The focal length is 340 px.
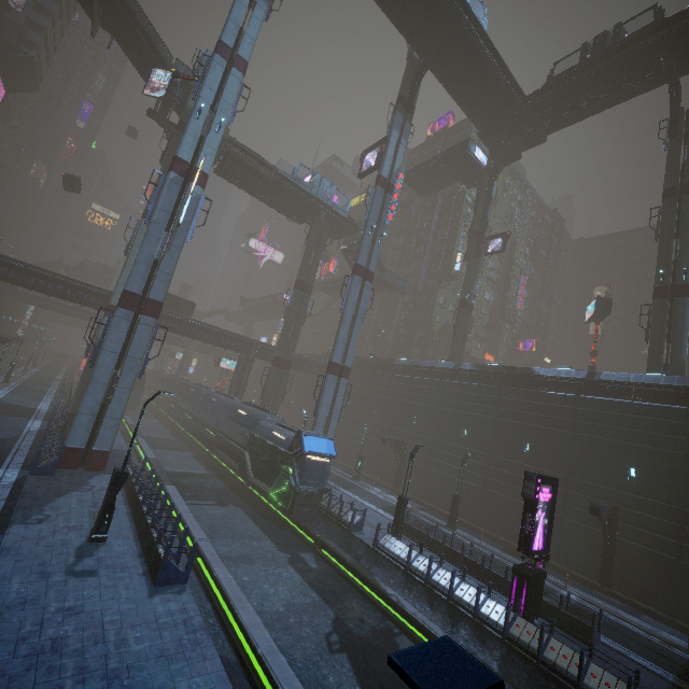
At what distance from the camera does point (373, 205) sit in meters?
31.6

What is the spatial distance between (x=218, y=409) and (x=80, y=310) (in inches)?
1560

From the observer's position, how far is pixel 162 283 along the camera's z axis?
21.0m

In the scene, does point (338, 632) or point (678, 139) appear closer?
point (338, 632)

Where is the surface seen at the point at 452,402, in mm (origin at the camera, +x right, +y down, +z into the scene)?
(10678, 5684, 34000)

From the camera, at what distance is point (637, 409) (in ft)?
75.8

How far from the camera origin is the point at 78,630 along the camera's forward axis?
333 inches

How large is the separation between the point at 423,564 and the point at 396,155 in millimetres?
33445

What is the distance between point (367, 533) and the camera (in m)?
20.3

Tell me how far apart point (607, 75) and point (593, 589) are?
41.4 metres

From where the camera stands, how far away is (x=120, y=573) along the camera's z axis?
11.0 m

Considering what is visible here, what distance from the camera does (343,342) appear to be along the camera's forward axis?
1166 inches

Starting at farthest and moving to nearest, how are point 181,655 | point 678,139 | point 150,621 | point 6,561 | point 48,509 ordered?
1. point 678,139
2. point 48,509
3. point 6,561
4. point 150,621
5. point 181,655

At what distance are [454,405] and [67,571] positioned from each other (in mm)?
30179

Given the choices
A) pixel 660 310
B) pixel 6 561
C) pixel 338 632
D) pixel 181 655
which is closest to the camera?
pixel 181 655

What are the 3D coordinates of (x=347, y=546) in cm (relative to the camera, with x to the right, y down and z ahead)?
(15, 1126, 1922)

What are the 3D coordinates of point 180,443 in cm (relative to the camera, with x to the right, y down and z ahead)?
(-1742, 1045, 3656)

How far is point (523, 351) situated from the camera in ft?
236

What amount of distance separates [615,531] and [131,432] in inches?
1546

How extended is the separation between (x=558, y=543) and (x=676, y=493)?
7.93 m

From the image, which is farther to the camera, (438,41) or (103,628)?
(438,41)

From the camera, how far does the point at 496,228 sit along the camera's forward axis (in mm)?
65812
